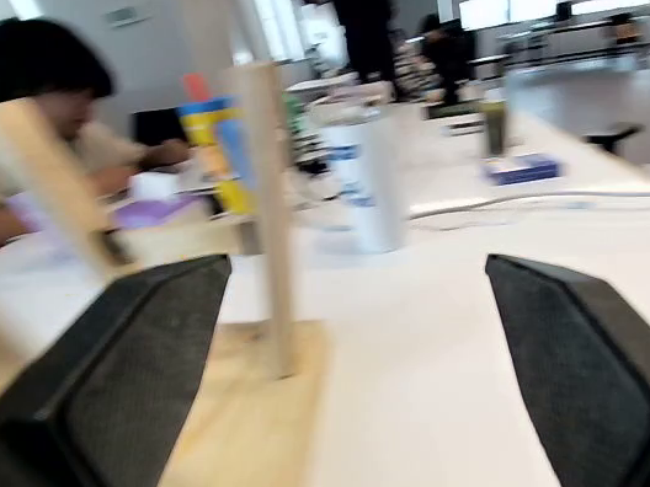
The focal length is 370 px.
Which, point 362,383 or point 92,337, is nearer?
point 92,337

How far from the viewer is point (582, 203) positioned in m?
0.479

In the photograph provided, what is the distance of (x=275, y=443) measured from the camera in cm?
25.3

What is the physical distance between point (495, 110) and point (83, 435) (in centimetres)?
69.0

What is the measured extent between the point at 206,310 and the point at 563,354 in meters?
0.073

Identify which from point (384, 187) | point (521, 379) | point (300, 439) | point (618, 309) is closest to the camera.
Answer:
point (618, 309)

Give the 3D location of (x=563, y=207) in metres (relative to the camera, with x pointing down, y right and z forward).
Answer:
(-0.048, 0.316, 0.480)

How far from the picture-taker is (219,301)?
0.095 metres

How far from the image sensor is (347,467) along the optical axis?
231 mm

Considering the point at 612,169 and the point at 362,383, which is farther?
the point at 612,169

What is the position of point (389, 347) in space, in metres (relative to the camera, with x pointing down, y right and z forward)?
(0.090, 0.056, 0.319)

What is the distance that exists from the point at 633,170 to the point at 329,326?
1.707 feet

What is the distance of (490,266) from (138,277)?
0.083 metres

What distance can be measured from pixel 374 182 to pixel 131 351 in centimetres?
38.1

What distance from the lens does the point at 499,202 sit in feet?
1.737

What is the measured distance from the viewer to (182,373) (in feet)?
0.251

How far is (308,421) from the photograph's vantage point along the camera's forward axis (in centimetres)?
26.7

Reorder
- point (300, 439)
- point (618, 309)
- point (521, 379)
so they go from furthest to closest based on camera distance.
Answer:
point (300, 439) → point (521, 379) → point (618, 309)

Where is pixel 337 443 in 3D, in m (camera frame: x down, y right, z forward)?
(0.134, 0.009, 0.247)

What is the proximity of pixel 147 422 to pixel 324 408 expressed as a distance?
0.229 meters

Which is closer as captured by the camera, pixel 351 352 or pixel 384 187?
pixel 351 352

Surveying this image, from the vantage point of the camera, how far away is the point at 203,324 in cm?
8.6

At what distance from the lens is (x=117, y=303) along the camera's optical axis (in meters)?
0.066
